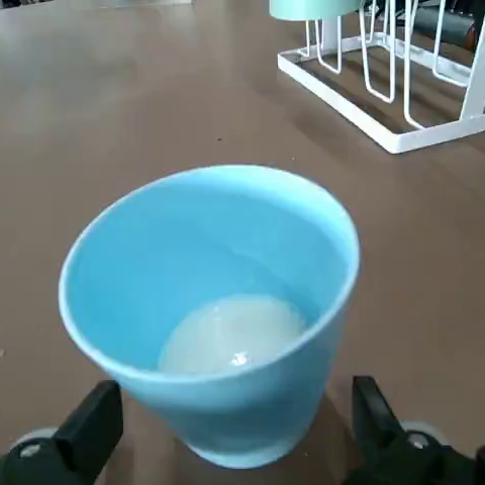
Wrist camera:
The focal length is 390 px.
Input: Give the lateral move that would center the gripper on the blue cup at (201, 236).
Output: About 1.4 centimeters left, I think.
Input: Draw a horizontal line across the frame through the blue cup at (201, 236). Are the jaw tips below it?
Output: Yes.
